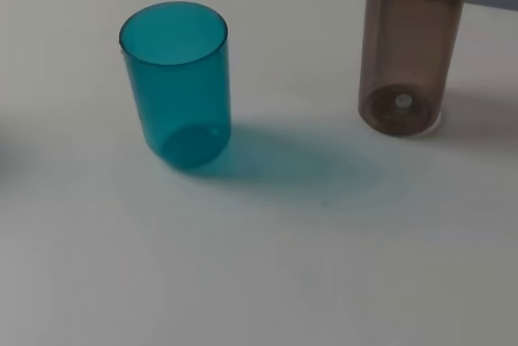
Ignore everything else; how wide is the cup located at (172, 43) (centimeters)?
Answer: 6.4 centimeters
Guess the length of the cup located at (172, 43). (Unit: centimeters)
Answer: 11.2 centimeters
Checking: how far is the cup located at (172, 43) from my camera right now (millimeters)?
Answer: 492 millimeters
